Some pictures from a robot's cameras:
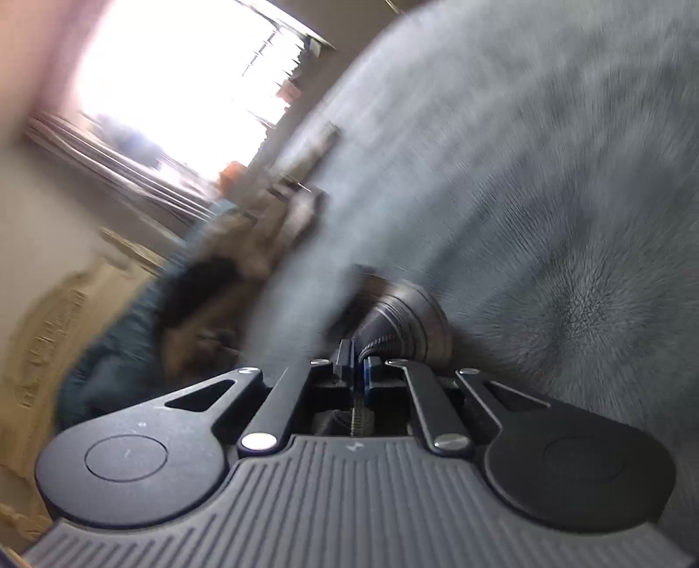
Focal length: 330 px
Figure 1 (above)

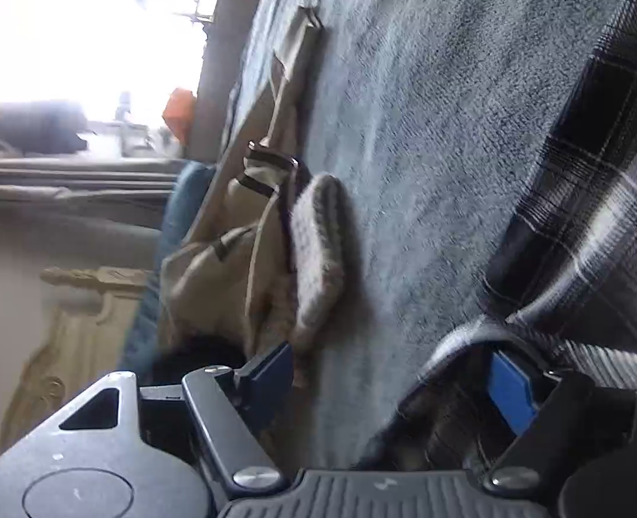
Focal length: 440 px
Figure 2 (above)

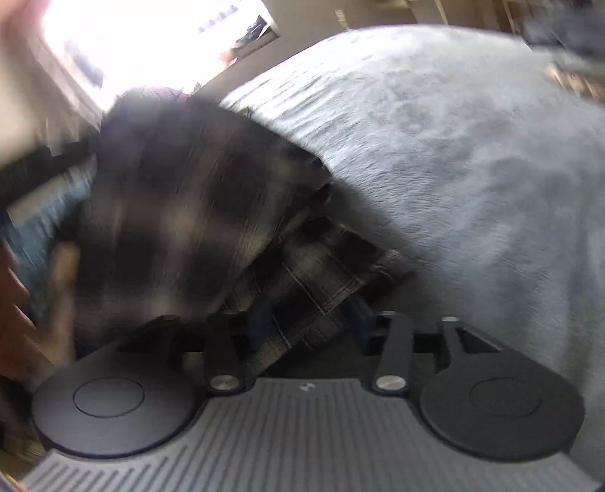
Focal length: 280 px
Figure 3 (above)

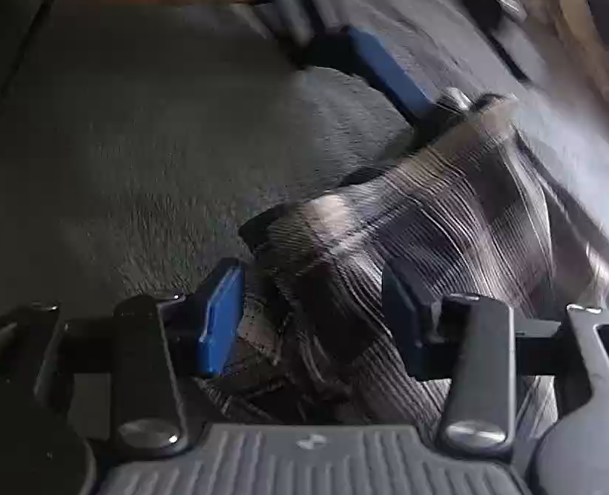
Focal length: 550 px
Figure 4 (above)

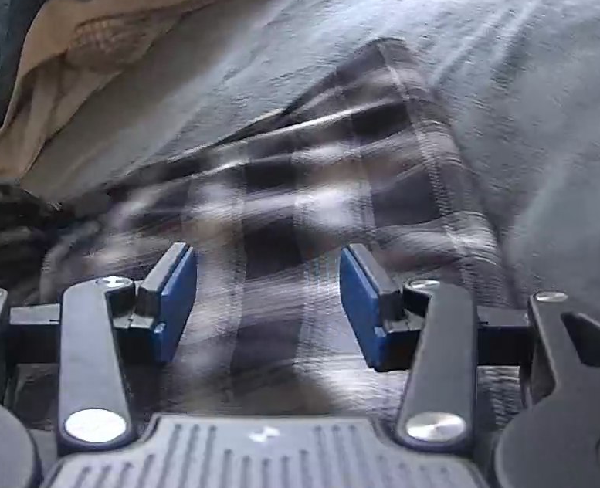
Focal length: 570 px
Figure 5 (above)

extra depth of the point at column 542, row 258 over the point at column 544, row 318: 0.14 m
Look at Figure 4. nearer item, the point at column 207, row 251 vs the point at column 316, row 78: The point at column 207, row 251
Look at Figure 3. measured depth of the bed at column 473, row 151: 0.19 m
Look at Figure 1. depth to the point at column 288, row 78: 2.02 m
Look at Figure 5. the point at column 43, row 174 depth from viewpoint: 0.59 m
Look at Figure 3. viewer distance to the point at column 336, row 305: 0.14 m
